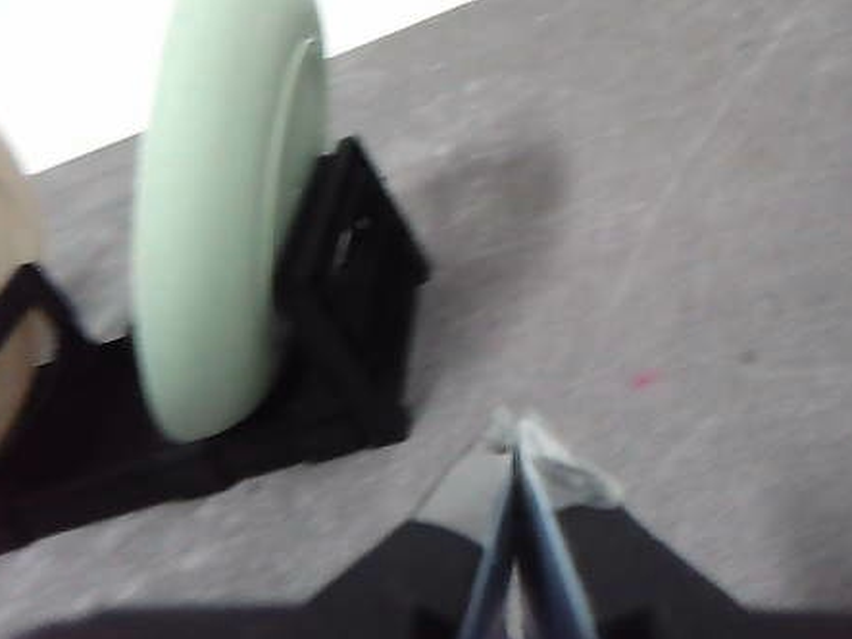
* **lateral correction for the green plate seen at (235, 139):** left
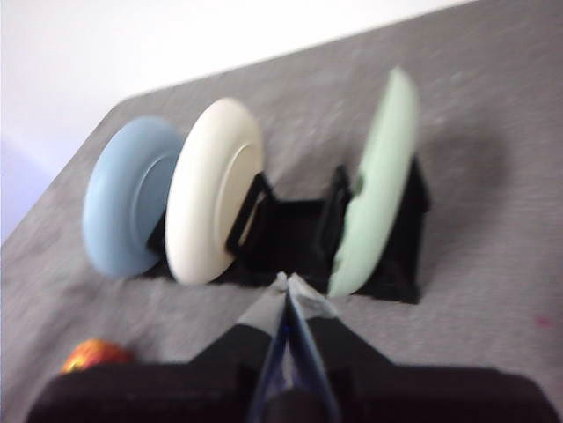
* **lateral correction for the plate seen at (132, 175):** left
